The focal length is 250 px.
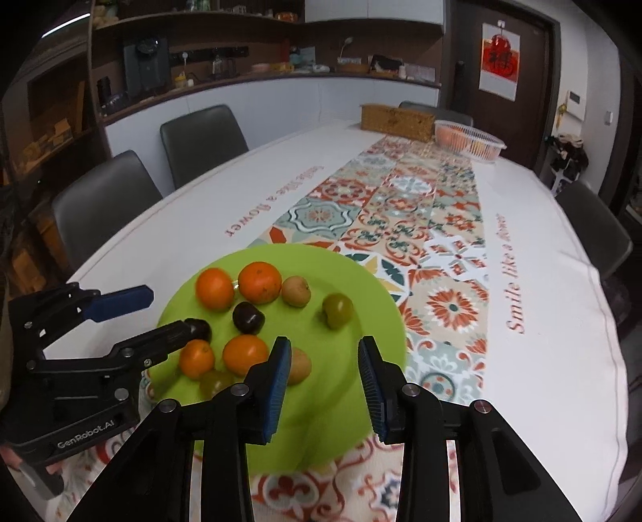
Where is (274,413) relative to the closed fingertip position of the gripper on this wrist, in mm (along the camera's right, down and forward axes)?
(-18, 10, -56)

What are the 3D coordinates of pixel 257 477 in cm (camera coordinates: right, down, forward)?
(-4.7, 13.9, 12.4)

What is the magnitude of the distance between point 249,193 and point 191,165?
24.89 inches

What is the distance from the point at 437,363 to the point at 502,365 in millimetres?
72

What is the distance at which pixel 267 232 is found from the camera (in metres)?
0.32

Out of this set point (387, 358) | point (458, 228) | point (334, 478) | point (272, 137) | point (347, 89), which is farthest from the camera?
point (347, 89)

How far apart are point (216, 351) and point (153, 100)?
3.335ft

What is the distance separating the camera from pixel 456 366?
0.18 m

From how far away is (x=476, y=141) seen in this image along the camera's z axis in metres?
0.58

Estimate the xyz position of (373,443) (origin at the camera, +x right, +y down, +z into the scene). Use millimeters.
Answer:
(34, 119, 144)

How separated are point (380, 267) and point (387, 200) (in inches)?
6.37

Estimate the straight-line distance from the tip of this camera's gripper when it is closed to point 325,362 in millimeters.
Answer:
65

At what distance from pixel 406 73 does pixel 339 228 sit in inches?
72.72

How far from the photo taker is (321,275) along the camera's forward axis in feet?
0.80

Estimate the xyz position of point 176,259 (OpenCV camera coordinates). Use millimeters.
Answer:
(-197, -22, 287)

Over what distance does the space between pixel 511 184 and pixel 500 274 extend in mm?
450

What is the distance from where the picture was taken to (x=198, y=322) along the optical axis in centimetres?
18.6

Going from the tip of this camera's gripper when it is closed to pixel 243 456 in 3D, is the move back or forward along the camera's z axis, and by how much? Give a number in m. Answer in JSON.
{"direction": "back", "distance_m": 0.077}

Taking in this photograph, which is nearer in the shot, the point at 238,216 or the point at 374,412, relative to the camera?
the point at 374,412

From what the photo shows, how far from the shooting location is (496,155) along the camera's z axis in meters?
0.60

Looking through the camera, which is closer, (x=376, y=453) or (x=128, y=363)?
(x=128, y=363)

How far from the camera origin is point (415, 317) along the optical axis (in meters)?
0.22

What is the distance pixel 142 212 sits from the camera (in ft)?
2.04

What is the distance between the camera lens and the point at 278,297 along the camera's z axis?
23.2 centimetres

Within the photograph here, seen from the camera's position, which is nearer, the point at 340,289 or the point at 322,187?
the point at 340,289

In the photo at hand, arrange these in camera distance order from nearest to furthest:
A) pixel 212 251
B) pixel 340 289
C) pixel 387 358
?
1. pixel 387 358
2. pixel 340 289
3. pixel 212 251

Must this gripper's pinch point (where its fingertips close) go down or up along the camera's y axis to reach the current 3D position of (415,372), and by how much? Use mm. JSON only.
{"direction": "down", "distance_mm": 42}
